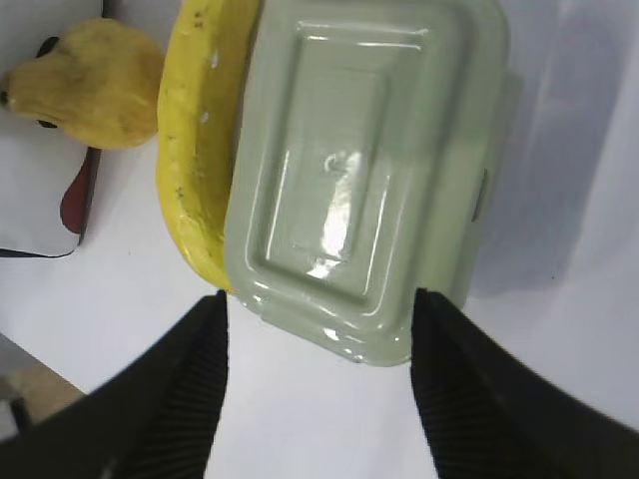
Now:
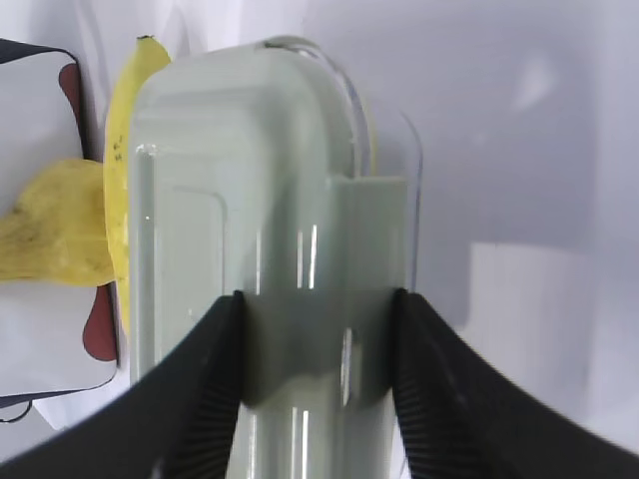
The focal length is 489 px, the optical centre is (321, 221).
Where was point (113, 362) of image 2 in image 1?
[77, 236]
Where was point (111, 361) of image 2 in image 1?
[77, 234]
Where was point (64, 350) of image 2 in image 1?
[41, 210]
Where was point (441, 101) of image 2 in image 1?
[519, 41]
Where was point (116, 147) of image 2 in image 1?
[198, 15]
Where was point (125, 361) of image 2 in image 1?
[92, 238]
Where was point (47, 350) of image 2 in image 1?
[27, 205]
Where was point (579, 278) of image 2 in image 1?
[588, 172]
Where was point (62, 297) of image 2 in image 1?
[55, 156]
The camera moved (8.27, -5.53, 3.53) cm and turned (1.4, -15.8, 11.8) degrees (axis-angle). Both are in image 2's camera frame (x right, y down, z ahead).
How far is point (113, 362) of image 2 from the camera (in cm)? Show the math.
Match in image 1: (77, 236)
Lens distortion: small
Corrected for the turn = (77, 236) rotated by (-1.4, 15.8, -11.8) degrees = (236, 278)
Parallax in x = 236 − 113 = 123 px
Pixels from centre = 236 − 321 = -85 px
Depth = (focal length × move right − pixels from centre × move ahead) ÷ parallax = (489 × 8.27 − (-85) × 3.53) ÷ 123 = (4044.03 − (-300.05)) ÷ 123 = 4344.08 ÷ 123 = 35.3 cm
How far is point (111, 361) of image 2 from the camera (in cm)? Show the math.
Match in image 1: (77, 234)
Lens distortion: small
Corrected for the turn = (77, 234) rotated by (-1.4, 15.8, -11.8) degrees = (235, 277)
Parallax in x = 235 − 111 = 124 px
Pixels from centre = 235 − 321 = -86 px
Depth = (focal length × move right − pixels from centre × move ahead) ÷ parallax = (489 × 8.27 − (-86) × 3.53) ÷ 124 = (4044.03 − (-303.58)) ÷ 124 = 4347.61 ÷ 124 = 35.1 cm
